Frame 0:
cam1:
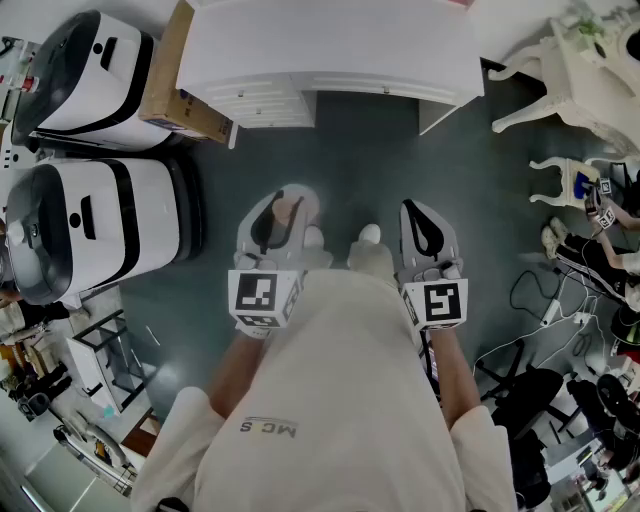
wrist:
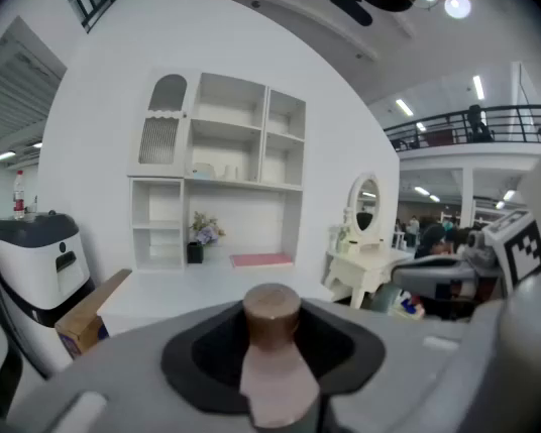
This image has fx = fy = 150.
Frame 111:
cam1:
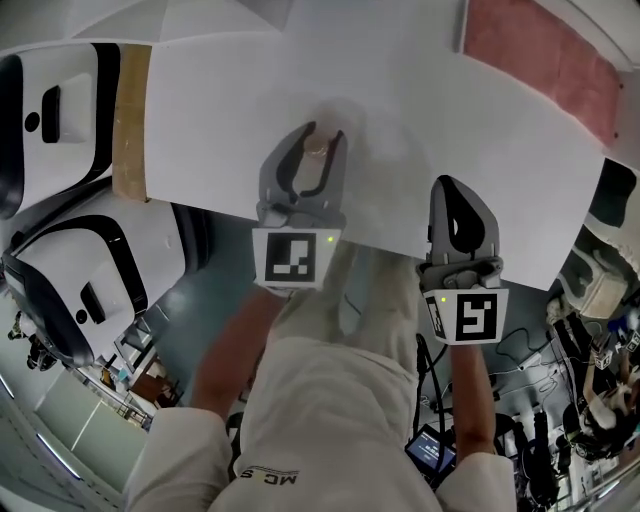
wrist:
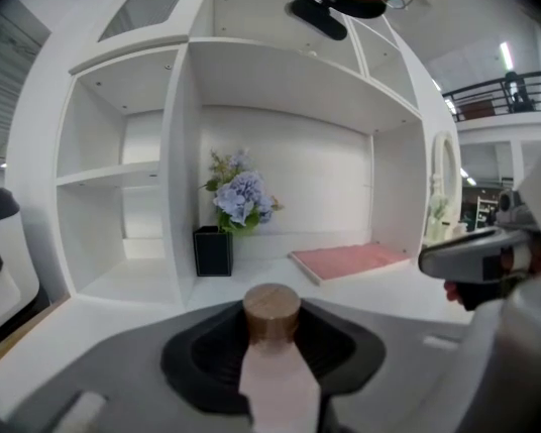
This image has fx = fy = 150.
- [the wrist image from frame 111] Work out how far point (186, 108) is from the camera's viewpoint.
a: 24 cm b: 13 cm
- a
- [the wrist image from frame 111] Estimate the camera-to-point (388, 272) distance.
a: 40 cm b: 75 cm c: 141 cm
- a
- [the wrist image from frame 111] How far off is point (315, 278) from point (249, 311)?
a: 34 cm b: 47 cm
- a
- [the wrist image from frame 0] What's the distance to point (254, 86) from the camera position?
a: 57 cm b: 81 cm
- b
